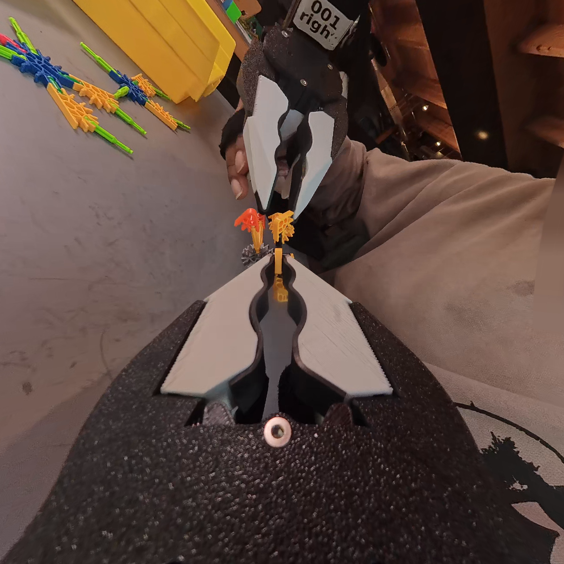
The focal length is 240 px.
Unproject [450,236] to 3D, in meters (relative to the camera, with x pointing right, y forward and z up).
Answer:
(0.214, 0.300, 0.058)

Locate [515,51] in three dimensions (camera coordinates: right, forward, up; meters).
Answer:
(2.932, 2.973, 2.895)

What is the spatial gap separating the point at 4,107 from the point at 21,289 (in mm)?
133

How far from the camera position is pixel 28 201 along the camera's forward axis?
13.5 centimetres

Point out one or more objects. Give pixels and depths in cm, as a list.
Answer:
- table [91,213]: 16.1 cm

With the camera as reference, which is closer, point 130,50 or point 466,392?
point 466,392

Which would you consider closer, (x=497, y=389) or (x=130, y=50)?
(x=497, y=389)

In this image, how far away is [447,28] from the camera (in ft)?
9.922

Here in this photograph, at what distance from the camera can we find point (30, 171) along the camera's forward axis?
14.4 cm

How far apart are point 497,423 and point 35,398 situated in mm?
296

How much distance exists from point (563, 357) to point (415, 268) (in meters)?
0.146

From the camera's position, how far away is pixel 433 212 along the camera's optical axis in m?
0.330

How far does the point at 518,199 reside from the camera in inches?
11.10

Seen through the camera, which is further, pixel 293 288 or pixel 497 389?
pixel 497 389

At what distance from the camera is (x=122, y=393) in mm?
63

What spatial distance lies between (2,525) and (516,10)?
5012 mm

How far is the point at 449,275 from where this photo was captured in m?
0.271

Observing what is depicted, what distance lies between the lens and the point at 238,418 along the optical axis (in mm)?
163
